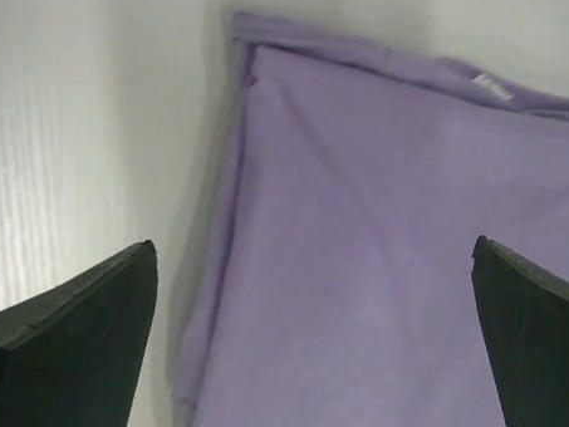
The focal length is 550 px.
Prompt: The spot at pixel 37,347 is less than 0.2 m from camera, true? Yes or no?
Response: Yes.

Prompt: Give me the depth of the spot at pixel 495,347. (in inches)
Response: That's 5.1 in.

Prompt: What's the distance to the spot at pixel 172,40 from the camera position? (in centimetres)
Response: Estimated at 24.9 cm.

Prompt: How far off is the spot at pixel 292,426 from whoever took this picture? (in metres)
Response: I'd estimate 0.300 m.

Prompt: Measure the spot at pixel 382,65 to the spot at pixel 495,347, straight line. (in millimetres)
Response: That's roughly 169 mm.

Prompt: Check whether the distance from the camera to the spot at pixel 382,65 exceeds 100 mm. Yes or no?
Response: Yes.

